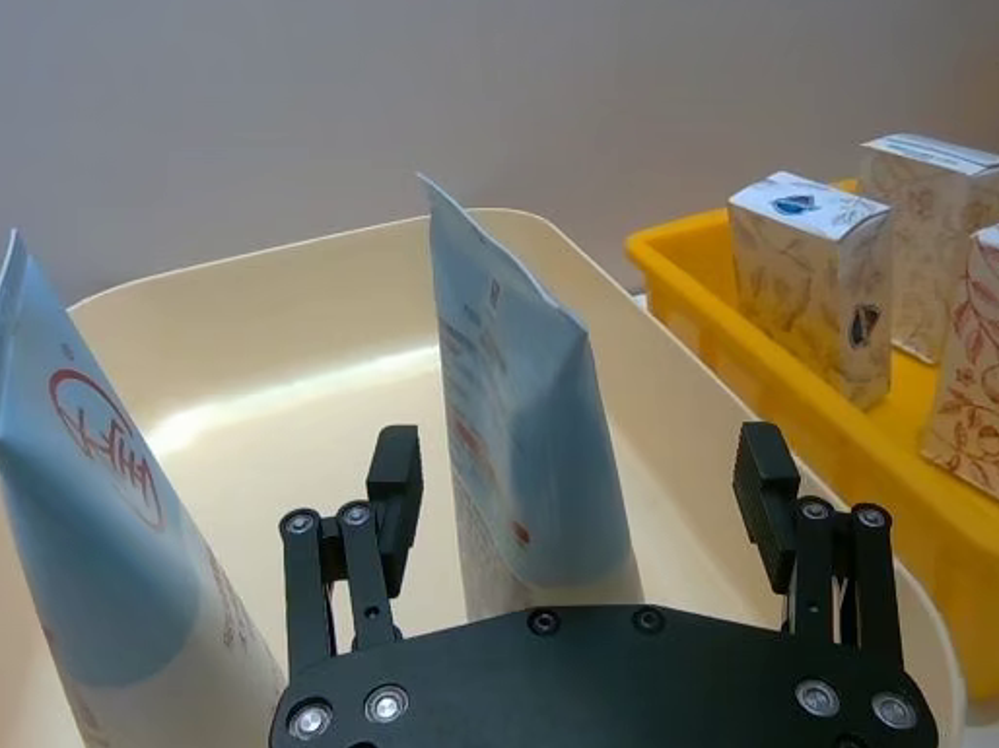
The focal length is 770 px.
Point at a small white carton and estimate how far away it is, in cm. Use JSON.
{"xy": [813, 243], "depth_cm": 29.8}
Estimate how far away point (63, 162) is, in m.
0.34
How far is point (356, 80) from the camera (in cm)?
37.3
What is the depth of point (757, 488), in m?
0.16
